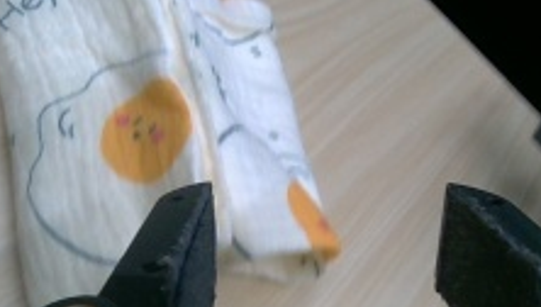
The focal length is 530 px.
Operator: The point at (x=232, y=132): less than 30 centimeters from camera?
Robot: yes
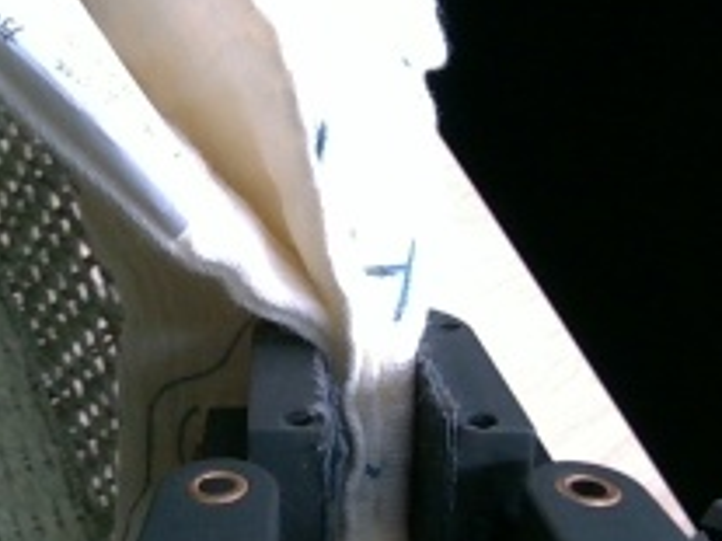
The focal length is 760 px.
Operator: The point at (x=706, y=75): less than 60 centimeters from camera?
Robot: no
